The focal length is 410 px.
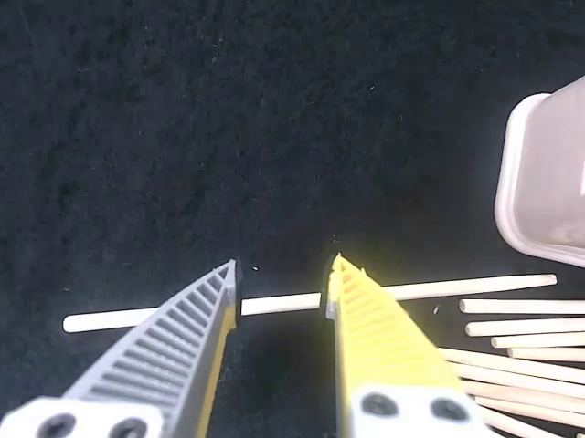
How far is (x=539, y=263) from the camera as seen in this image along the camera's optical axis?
0.179m

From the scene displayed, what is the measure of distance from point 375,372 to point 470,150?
0.130m

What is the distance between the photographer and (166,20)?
178 millimetres

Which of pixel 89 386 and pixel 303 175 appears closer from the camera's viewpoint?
pixel 89 386

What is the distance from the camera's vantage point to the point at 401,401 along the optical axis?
7.6 cm

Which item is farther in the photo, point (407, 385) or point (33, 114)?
point (33, 114)

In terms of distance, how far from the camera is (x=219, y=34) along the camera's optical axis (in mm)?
180

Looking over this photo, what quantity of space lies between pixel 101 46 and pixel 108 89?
2.0 cm

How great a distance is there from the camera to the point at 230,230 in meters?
0.168

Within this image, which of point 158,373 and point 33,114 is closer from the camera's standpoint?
point 158,373

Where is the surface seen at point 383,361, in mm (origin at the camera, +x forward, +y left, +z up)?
(90, -22, -32)

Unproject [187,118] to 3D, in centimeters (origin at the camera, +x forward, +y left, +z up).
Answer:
(17.3, 3.9, 4.0)

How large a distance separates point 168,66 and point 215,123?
0.103 ft

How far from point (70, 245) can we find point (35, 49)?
83 millimetres

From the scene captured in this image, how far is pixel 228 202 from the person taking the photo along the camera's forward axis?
0.170 meters

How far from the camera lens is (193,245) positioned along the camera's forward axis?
0.166 metres

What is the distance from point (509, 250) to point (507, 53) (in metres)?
0.091

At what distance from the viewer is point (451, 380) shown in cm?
8.4

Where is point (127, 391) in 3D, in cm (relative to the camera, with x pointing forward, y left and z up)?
(7.9, 2.9, -3.4)

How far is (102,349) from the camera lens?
0.157m

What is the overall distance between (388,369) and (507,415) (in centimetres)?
11.8
